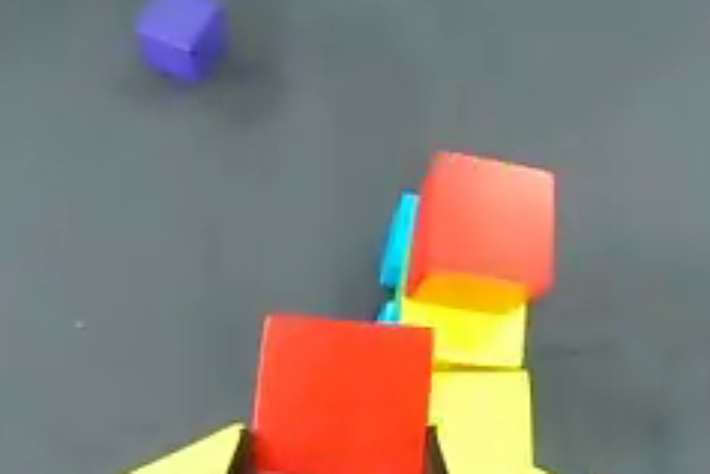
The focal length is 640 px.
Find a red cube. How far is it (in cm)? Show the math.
Pixel: (346, 394)
Edges: (254, 396), (427, 411)
Size in the image = √((427 - 254)² + (411 - 396)²) = 174 px
Physical size ≈ 3.0 cm
Distance = focal length · physical size / size in the image = 640 · 3.0 / 174 = 11.0 cm
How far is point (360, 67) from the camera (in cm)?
30.1
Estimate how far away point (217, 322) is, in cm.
24.6
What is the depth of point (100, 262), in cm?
25.1
